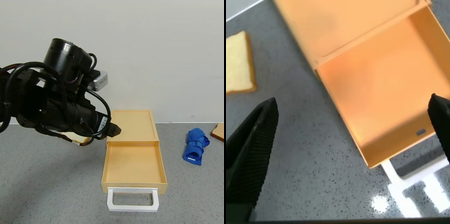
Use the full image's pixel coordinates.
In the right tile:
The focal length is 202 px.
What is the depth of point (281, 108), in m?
0.364
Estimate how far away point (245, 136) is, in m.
0.088
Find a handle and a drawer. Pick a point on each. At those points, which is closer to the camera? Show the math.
Handle: pixel (424, 172), depth ~ 30.4 cm
Drawer: pixel (403, 87), depth ~ 35.1 cm
Compare the depths: 30.4 < 35.1
Answer: handle
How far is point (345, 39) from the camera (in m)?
0.292
